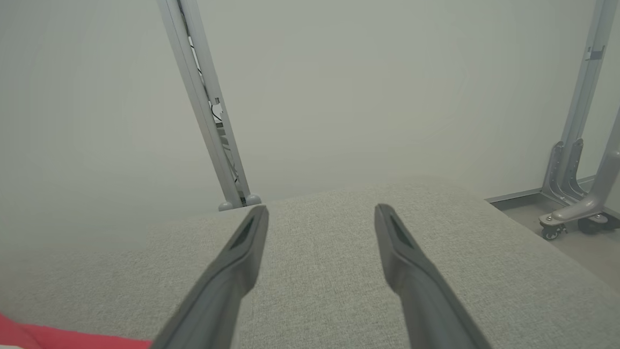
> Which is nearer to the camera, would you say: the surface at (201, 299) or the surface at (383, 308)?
Measured from the camera, the closer of the surface at (201, 299) and the surface at (383, 308) is the surface at (201, 299).
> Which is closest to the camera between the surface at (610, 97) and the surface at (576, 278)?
Of the surface at (610, 97) and the surface at (576, 278), the lower depth value goes to the surface at (576, 278).
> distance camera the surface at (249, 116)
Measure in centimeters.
The range from the camera to the surface at (249, 116) is 65.1 centimetres.
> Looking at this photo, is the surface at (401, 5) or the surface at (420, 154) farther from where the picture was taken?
Between the surface at (401, 5) and the surface at (420, 154), the one lying at greater depth is the surface at (420, 154).
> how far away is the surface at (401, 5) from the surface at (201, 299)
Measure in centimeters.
distance from the surface at (201, 299) to the surface at (401, 5) is roughly 70.0 centimetres
